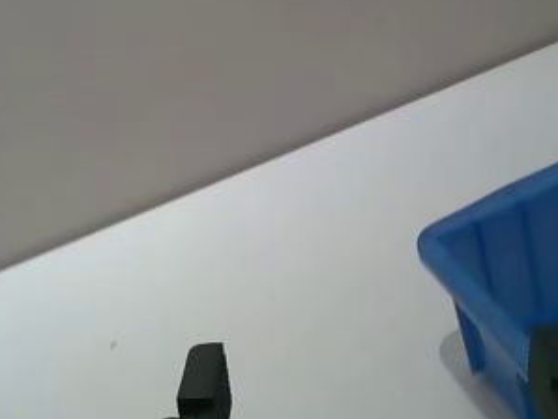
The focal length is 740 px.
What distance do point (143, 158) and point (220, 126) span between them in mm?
59

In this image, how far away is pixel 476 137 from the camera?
496 millimetres

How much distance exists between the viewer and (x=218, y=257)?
46.5cm

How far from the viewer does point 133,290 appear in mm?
460

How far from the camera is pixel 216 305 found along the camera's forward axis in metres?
0.427

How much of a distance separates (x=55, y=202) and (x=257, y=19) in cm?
19.0

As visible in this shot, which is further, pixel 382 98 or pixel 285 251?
pixel 382 98

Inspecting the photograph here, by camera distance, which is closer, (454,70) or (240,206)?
(240,206)

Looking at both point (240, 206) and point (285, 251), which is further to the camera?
point (240, 206)

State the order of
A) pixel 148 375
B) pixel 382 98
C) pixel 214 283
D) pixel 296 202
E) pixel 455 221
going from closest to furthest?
pixel 455 221
pixel 148 375
pixel 214 283
pixel 296 202
pixel 382 98

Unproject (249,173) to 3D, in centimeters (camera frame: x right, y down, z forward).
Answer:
(-2.0, -2.7, 53.6)

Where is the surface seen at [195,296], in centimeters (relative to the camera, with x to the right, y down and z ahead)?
(-4.7, 4.9, 44.0)

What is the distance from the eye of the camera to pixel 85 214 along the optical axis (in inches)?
21.18

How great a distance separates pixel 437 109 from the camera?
541mm

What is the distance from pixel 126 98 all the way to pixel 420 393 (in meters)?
0.289

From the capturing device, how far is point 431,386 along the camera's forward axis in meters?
0.340

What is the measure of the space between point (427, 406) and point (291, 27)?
295mm

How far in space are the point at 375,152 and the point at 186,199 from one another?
0.449 ft

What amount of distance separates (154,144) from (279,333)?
197mm

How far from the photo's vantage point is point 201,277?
452mm

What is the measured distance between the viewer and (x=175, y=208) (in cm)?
52.2

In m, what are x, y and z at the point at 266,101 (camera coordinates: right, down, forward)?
(-0.009, -0.080, 0.544)

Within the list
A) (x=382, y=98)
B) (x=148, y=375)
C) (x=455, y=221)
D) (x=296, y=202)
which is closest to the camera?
(x=455, y=221)
